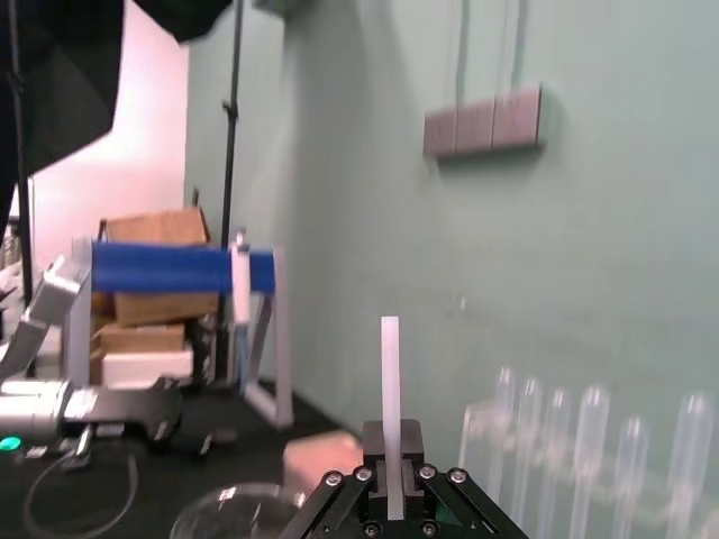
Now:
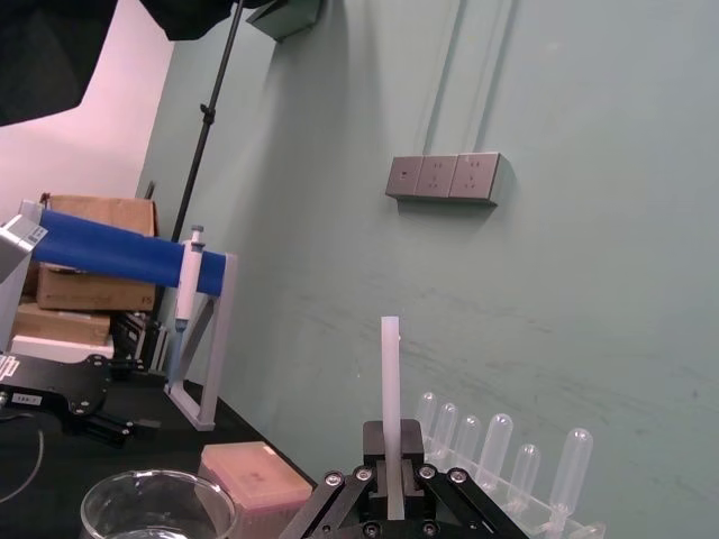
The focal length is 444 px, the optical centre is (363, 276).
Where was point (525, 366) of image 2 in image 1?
[605, 314]
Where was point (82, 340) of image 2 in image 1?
[163, 350]
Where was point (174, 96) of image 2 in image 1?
[199, 99]
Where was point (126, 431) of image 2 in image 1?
[205, 448]
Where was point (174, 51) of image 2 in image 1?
[190, 54]
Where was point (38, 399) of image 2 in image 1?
[121, 427]
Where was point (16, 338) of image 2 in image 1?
[106, 358]
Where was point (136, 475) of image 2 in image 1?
[219, 498]
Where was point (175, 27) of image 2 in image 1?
[181, 28]
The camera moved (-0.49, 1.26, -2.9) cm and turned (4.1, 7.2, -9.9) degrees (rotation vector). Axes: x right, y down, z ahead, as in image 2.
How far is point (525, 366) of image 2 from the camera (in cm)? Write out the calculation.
Match in image 1: (605, 314)
Lens distortion: small
With the camera's turn undone = (605, 314) rotated by (-4.1, -7.2, 9.9) degrees = (527, 378)
Shift in y = 378 - 366 = 12 px
Pixels from centre = 378 - 276 = 102 px
Depth = (focal length · move down - pixels from centre · move ahead) / shift = (444 · 1.26 - 102 · (-2.9)) / 12 = (559.44 - (-295.8)) / 12 = 855.24 / 12 = 71.3 cm
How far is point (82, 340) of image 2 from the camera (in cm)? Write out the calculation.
Match in image 1: (163, 350)
Lens distortion: small
With the camera's turn undone = (163, 350) rotated by (-4.1, -7.2, 9.9) degrees = (75, 346)
Shift in x = 75 - 82 = -7 px, too small to triangulate
Estimated depth ≈ 167.2 cm
